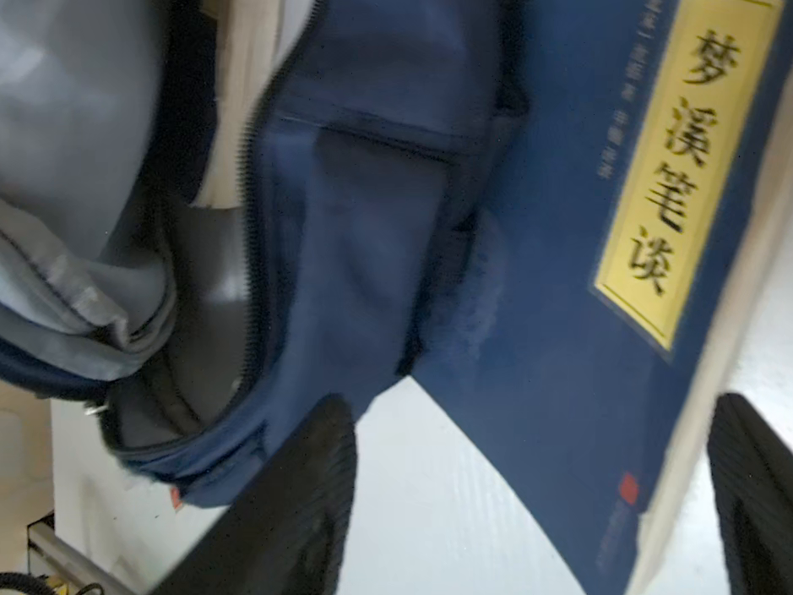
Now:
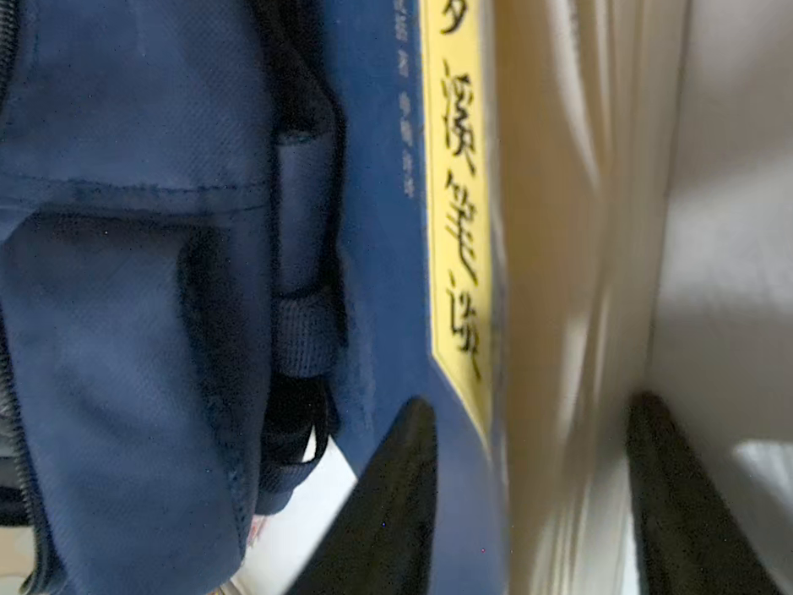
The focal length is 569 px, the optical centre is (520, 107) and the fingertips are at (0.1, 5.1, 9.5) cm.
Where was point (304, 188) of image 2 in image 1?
[497, 152]
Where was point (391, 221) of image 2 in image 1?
[567, 192]
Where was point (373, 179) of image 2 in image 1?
[552, 163]
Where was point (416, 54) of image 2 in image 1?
[647, 89]
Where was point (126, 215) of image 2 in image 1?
[394, 143]
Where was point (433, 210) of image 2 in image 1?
[633, 186]
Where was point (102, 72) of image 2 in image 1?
[391, 44]
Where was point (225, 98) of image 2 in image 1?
[481, 79]
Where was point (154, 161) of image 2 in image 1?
[426, 110]
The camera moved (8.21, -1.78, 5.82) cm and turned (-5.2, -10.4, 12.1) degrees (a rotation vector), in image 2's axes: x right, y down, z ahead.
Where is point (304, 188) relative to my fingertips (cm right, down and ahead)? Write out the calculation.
Same point in image 1: (497, 152)
Lens distortion: small
Corrected for the turn = (497, 152) rotated by (5.2, 10.4, -12.1) degrees = (605, 94)
Parallax in x = 605 − 304 = 301 px
Pixels from centre = 605 − 520 = 85 px
Depth = (focal length × move right − pixels from centre × move ahead) ÷ parallax = (569 × 8.21 − 85 × 5.82) ÷ 301 = (4671.49 − 494.7) ÷ 301 = 4176.79 ÷ 301 = 13.9 cm
Right of the camera ≈ -5.3 cm
Down from the camera ≈ 1.8 cm
Offset = (right, down, depth) − fingertips = (-5.3, 1.8, 13.9) − (0.1, 5.1, 9.5) = (-5.4, -3.3, 4.4) cm
If I closed now, would that point be between the fingertips? no
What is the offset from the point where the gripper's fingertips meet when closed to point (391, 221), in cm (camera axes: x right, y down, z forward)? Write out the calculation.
Same point in image 1: (567, 192)
Lens distortion: small
Corrected for the turn = (567, 192) rotated by (5.2, 10.4, -12.1) degrees = (684, 119)
Parallax in x = 684 − 391 = 293 px
Pixels from centre = 684 − 520 = 164 px
Depth = (focal length × move right − pixels from centre × move ahead) ÷ parallax = (569 × 8.21 − 164 × 5.82) ÷ 293 = (4671.49 − 954.48) ÷ 293 = 3717.01 ÷ 293 = 12.7 cm
Right of the camera = (x − centre x) × depth ÷ focal length = (391 − 520) × 12.7 ÷ 569 = -2.9 cm
Down from the camera = (y − centre y) × depth ÷ focal length = (221 − 107) × 12.7 ÷ 569 = 2.5 cm
Offset = (right, down, depth) − fingertips = (-2.9, 2.5, 12.7) − (0.1, 5.1, 9.5) = (-3.0, -2.6, 3.2) cm
If I closed now, would that point be between the fingertips? no
